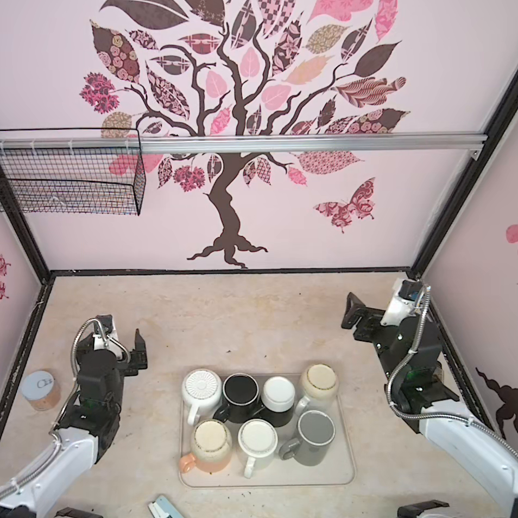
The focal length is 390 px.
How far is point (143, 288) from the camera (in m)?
1.20
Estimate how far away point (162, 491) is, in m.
0.83
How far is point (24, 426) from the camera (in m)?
0.92
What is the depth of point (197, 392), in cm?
87.6
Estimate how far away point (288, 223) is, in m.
1.17
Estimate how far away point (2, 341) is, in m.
1.00
